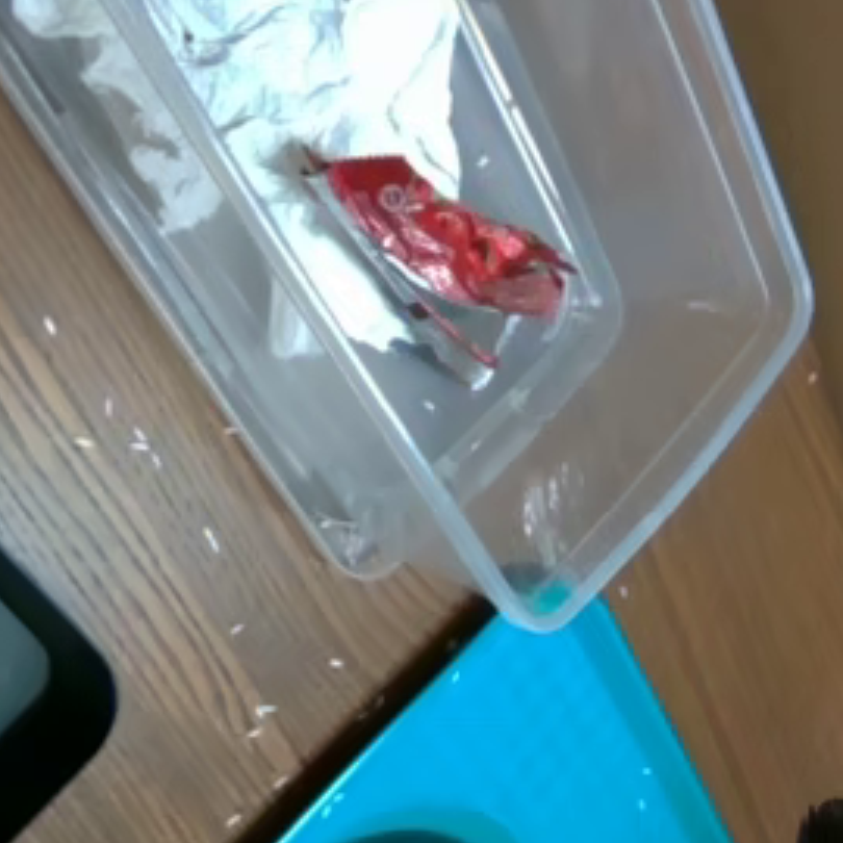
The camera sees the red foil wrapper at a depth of 15.4 inches.
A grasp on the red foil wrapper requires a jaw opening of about 1.3 inches.
